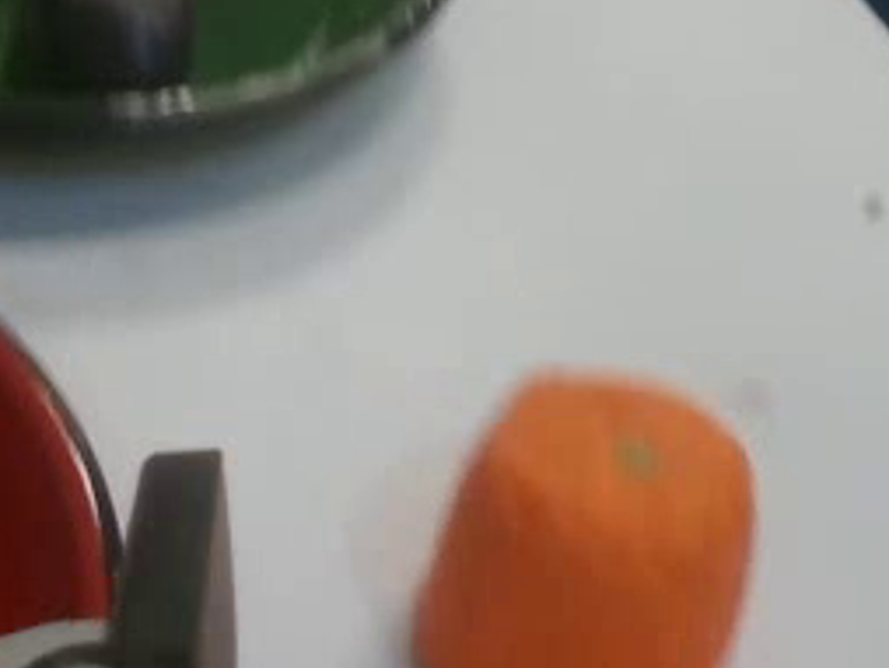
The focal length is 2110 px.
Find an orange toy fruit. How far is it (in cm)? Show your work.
Pixel: (586, 585)
Edges: (448, 519), (737, 615)
Size in the image = √((737 - 448)² + (615 - 519)²) = 305 px
Real size ≈ 5.4 cm
Distance from the camera = focal length · real size / size in the image = 2110 · 5.4 / 305 = 37.4 cm
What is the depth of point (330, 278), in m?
0.487
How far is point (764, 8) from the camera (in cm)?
60.9
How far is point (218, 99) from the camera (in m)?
0.487
